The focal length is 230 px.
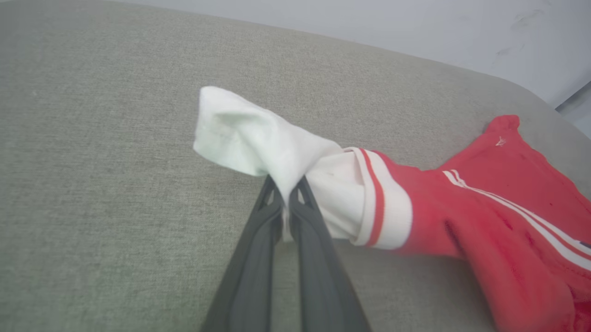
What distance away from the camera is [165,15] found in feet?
1.015

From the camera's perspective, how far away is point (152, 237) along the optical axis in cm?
13.0

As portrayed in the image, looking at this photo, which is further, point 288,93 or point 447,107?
point 447,107

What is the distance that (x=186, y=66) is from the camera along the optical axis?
9.03 inches

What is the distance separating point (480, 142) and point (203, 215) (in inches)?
11.81

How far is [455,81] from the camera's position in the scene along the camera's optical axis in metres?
0.376

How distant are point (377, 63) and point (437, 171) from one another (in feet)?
0.683

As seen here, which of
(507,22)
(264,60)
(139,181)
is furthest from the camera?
(507,22)

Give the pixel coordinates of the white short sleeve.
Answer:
(259, 139)

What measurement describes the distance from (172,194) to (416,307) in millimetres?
179

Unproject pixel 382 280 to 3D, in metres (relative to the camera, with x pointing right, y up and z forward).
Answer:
(0.061, -0.082, 0.150)

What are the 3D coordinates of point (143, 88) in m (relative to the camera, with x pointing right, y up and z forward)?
(-0.133, 0.063, 0.197)

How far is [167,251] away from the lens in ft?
0.421

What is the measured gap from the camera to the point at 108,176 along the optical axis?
0.144 meters

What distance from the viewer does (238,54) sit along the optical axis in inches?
10.52

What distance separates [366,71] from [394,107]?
0.079 meters

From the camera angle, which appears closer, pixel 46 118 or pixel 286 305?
pixel 286 305

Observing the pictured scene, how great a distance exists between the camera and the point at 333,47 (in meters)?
0.347
